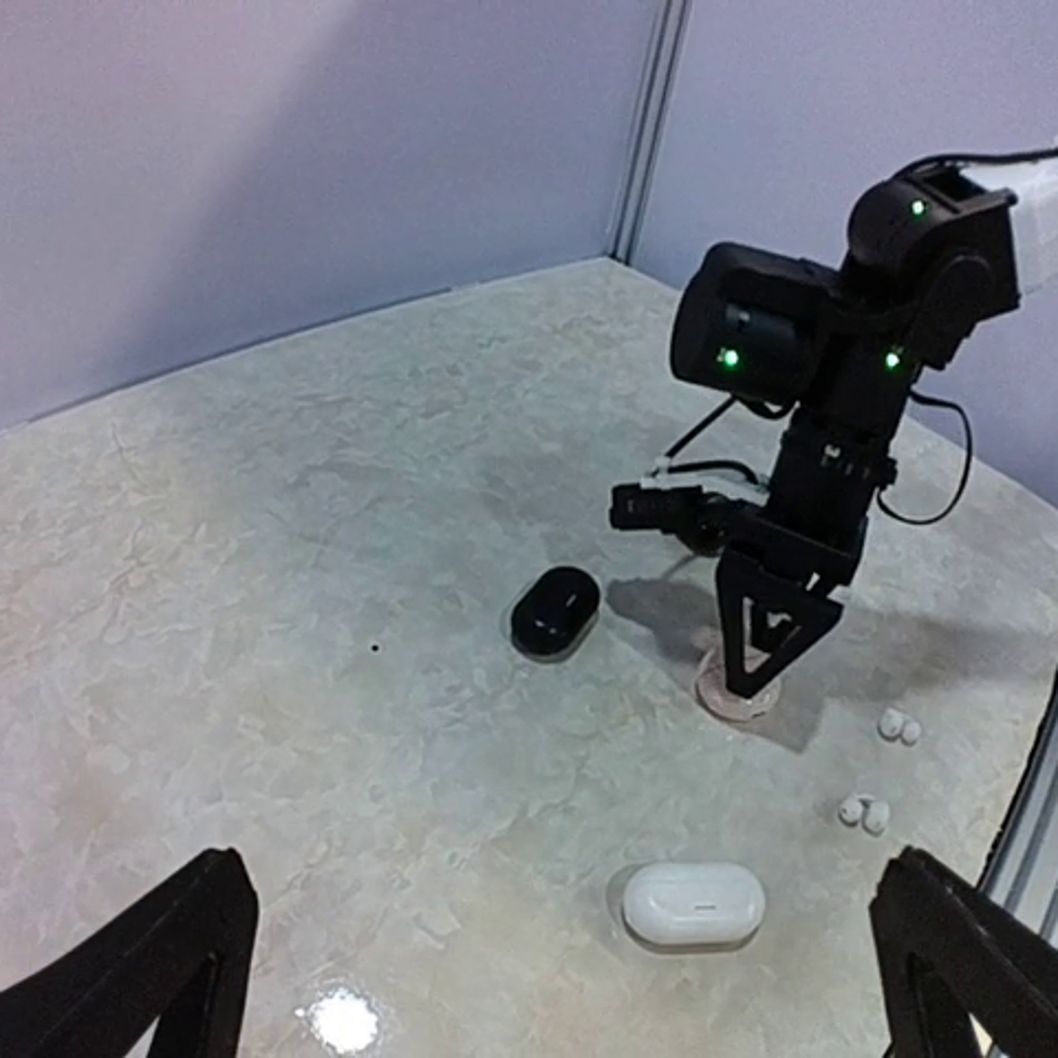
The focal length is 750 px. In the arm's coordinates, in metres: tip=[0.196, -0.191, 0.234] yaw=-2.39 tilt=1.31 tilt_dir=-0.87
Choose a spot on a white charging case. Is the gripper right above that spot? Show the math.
White charging case: pixel (682, 904)
Going straight down, the gripper lands: below the picture
Offset right in the picture ≈ 0.095 m
Offset up in the picture ≈ 0.084 m
Picture right, in the arm's axes = (cos(yaw), sin(yaw)) = (cos(-2.39), sin(-2.39)) = (-0.731, -0.683)
Picture up, in the arm's axes = (-sin(yaw), cos(yaw)) = (0.683, -0.731)
Move = offset right × picture right + offset up × picture up = 0.095 × (-0.731, -0.683) + 0.084 × (0.683, -0.731) = (-0.012, -0.126) m
Goal = tip + move = (0.196, -0.191) + (-0.012, -0.126) = (0.184, -0.317) m
Length of the move = √((-0.012)² + (-0.126)²) = 0.127 m
Lined up (within 0.02 m)? 0.127 ≥ 0.02, so no
